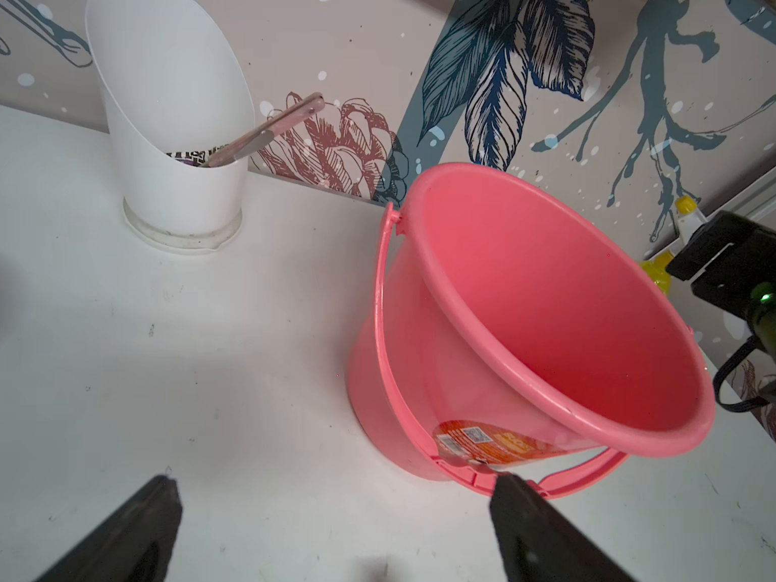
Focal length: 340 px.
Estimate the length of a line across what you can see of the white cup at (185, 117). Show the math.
Real size ≈ 12.0 cm
Opposite edges: (110, 134), (252, 103)
Size in pixels = √((252 − 110)² + (134 − 103)²) = 145 px
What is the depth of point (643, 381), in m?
0.224
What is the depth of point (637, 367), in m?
0.235
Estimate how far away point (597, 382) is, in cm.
25.5
